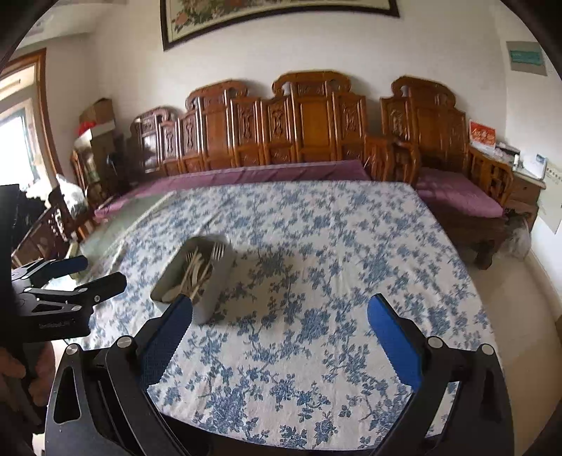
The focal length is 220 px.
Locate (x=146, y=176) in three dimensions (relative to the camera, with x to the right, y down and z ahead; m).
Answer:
(-1.237, -0.562, 1.676)

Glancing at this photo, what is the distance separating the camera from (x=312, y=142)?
4.319 ft

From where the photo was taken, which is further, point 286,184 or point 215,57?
point 215,57

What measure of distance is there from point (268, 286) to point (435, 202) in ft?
2.757

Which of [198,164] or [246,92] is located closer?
[246,92]

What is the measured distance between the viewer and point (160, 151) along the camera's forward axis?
156.2 cm

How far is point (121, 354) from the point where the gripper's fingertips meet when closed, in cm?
9.6

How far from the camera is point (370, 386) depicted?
0.760 feet

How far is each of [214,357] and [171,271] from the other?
0.216 m

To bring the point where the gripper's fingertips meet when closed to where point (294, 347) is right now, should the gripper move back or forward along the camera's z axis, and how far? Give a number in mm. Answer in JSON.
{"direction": "forward", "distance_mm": 177}

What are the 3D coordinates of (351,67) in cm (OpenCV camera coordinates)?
(47.7, -112.8, 105.3)

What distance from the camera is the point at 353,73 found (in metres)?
1.075

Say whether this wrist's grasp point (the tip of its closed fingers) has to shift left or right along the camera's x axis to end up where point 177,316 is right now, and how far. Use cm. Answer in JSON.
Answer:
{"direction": "left", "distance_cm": 5.4}

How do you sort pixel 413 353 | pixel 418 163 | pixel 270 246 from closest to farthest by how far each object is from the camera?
1. pixel 413 353
2. pixel 270 246
3. pixel 418 163

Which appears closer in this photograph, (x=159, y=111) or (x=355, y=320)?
(x=355, y=320)

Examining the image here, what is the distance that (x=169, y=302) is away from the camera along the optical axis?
0.376 metres

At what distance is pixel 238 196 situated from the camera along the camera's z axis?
78.5 centimetres

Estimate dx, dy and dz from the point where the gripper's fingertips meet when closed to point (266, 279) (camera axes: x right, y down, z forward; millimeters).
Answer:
(-28, 51, 304)

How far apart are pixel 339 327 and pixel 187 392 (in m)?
0.267

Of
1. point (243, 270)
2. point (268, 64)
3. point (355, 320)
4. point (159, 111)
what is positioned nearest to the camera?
point (355, 320)

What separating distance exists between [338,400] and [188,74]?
6.506 feet

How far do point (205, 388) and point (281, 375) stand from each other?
0.118 m

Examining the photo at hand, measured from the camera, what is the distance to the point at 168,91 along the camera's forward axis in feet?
4.339

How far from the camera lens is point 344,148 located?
1.285 metres

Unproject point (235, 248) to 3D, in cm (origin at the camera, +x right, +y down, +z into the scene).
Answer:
(-10.9, 2.9, 53.1)

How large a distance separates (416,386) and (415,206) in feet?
2.240

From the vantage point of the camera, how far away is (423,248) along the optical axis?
0.440 metres
